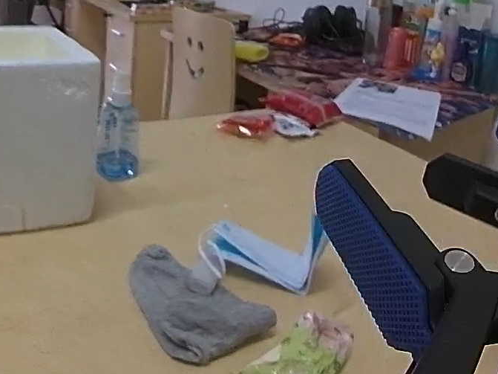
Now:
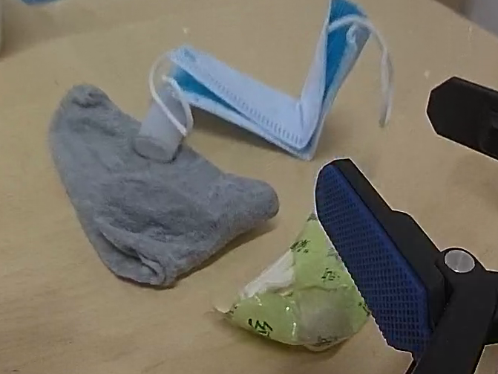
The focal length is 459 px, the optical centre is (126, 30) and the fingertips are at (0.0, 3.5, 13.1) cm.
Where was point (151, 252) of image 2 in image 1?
[194, 342]
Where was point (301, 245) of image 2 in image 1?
[287, 340]
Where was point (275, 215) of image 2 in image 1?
[274, 326]
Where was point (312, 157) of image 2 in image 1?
[307, 292]
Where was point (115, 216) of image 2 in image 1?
[173, 322]
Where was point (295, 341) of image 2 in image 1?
out of view
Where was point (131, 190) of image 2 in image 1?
[185, 307]
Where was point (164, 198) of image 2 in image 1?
[204, 313]
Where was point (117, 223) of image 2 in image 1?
[174, 326]
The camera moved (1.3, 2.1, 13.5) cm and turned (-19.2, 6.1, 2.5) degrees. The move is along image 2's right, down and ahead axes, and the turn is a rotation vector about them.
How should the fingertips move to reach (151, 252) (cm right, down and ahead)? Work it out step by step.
In image 1: (194, 342)
Lens distortion: too large to triangulate
Estimated depth ~ 16.7 cm
Right of the camera ~ 1.0 cm
Down from the camera ~ 8.8 cm
Offset = (right, down, depth) - fingertips = (1.0, 8.8, 16.7) - (0.0, 3.5, 13.1) = (1.0, 5.3, 3.6) cm
Is that point where the fingertips would close? no
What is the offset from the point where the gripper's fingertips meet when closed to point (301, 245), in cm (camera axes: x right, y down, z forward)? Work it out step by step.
In image 1: (287, 340)
Lens distortion: too large to triangulate
Estimated depth ~ 15.8 cm
Right of the camera ~ 7.0 cm
Down from the camera ~ 8.5 cm
Offset = (right, down, depth) - fingertips = (7.0, 8.5, 15.8) - (0.0, 3.5, 13.1) = (7.0, 5.0, 2.7) cm
Is that point where the fingertips would close? no
